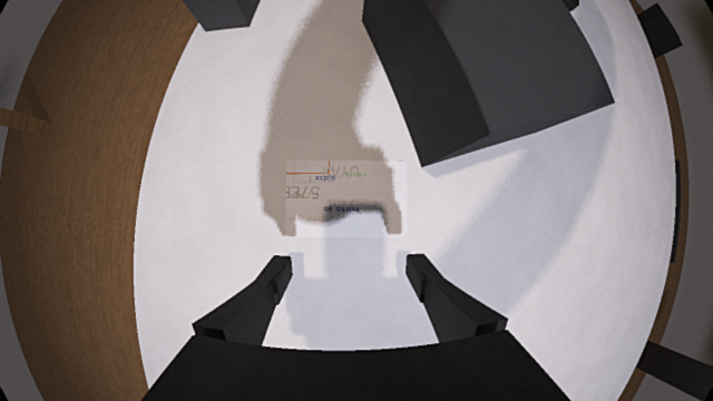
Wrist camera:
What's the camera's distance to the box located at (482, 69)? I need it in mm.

85

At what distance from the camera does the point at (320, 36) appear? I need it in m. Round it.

0.18

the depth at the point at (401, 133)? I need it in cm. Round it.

18

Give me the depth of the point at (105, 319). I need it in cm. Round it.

80

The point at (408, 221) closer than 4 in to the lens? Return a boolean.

false

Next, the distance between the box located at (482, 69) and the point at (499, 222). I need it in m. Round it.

0.14

